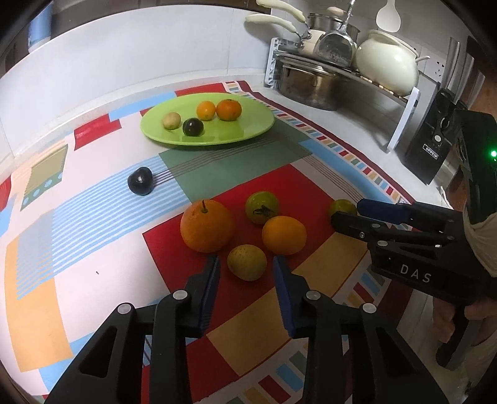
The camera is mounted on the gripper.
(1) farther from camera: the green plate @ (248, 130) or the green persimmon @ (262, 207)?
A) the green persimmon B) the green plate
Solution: B
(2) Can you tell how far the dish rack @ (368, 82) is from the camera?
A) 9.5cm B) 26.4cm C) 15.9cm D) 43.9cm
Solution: B
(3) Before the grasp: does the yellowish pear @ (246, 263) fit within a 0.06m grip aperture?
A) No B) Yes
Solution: B
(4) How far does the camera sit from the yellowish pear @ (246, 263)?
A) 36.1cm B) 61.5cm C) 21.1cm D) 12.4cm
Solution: D
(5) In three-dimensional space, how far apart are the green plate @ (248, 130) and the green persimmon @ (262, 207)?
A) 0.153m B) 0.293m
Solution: A
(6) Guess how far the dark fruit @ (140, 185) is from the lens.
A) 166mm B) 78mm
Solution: A
